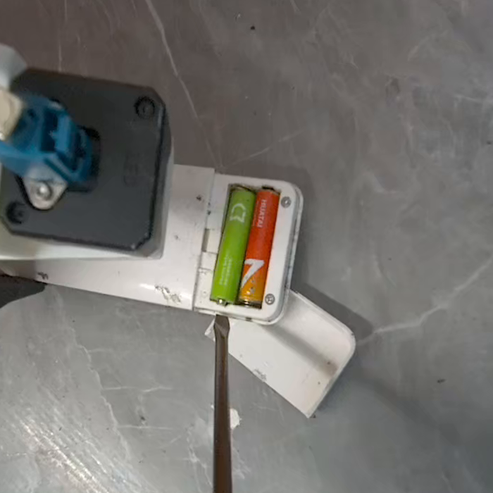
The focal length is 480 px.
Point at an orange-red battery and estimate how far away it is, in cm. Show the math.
Position in the image: (269, 199)
Endpoints: (249, 305), (269, 187)
Apparent span = √((269 - 249)² + (305 - 187)²) = 120 px
True span ≈ 4.6 cm
Depth = focal length · true span / apparent span = 480 · 4.6 / 120 = 18.4 cm
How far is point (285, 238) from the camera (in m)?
0.192
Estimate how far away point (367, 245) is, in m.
0.206
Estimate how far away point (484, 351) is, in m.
0.192
